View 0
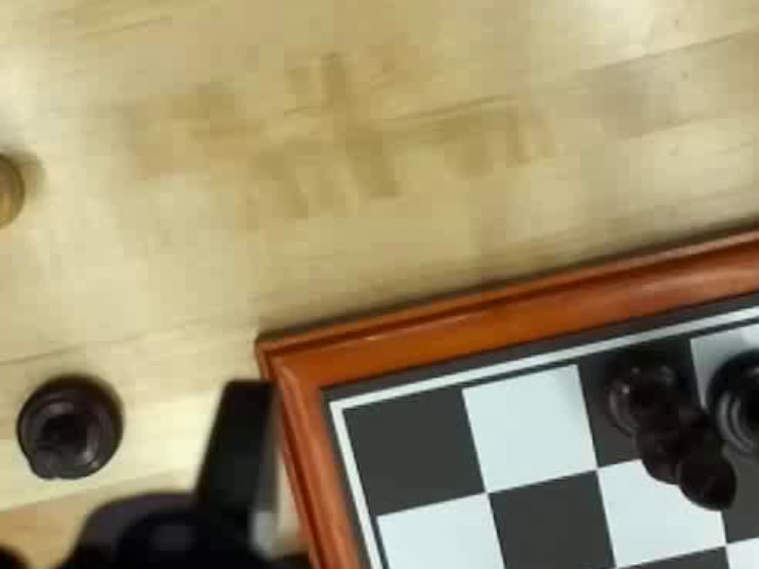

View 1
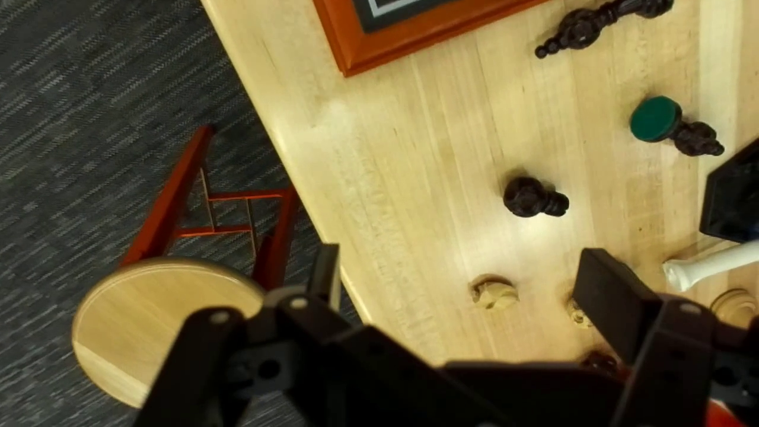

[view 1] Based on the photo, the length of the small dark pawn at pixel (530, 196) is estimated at 41 mm.
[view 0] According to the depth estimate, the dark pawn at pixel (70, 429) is 402 mm from the camera.
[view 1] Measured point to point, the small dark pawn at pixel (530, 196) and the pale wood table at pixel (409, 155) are 79 mm apart.
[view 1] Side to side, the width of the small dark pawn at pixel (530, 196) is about 23 mm.
